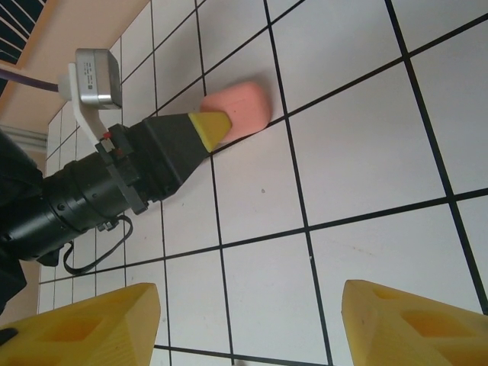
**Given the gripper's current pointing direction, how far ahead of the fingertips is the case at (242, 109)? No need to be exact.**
21cm

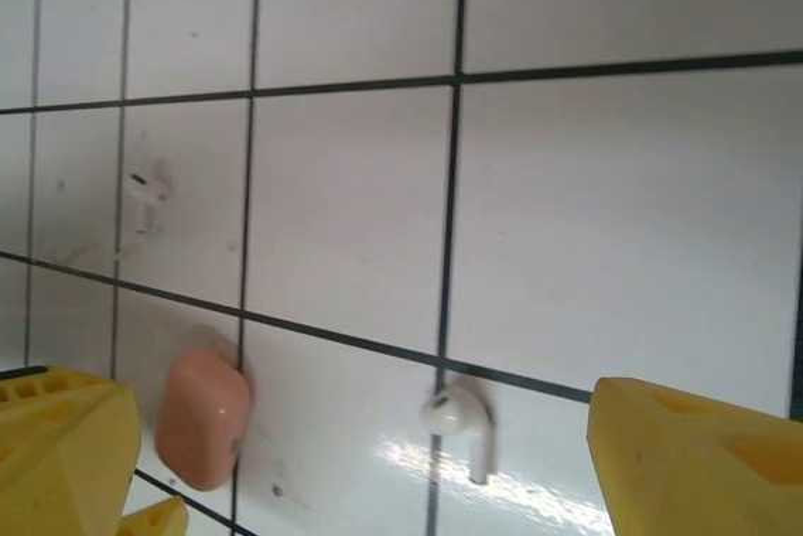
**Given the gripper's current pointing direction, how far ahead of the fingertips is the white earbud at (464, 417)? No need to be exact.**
7cm

